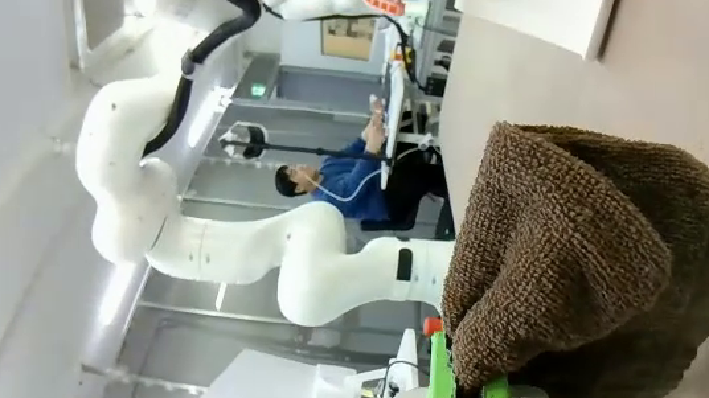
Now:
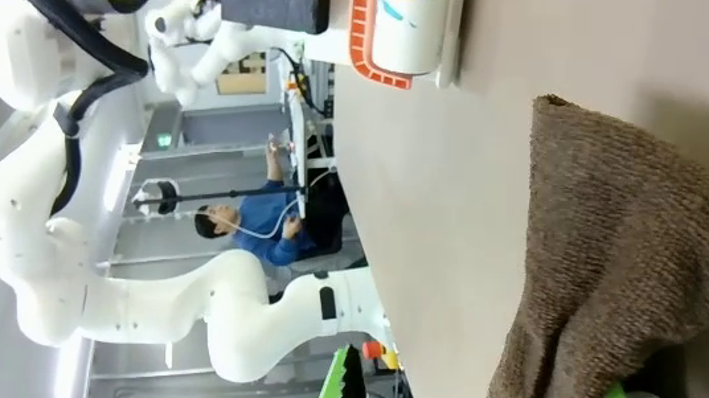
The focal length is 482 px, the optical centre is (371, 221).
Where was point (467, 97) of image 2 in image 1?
[605, 74]
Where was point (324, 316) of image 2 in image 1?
[398, 277]
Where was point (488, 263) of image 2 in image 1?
hidden
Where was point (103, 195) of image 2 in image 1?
[189, 131]
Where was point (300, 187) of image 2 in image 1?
[387, 158]
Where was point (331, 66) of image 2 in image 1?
[444, 43]
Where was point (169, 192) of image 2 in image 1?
[258, 138]
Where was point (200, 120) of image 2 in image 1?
[296, 77]
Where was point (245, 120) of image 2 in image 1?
[340, 86]
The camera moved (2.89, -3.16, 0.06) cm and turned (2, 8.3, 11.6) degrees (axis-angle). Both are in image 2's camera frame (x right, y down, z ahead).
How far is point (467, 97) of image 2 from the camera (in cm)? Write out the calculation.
Same point in image 1: (605, 74)
Lens distortion: too large to triangulate
Estimated depth ≈ 30.4 cm
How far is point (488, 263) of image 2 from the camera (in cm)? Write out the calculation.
Same point in image 1: hidden, so can't triangulate
Estimated depth ≈ 29.7 cm
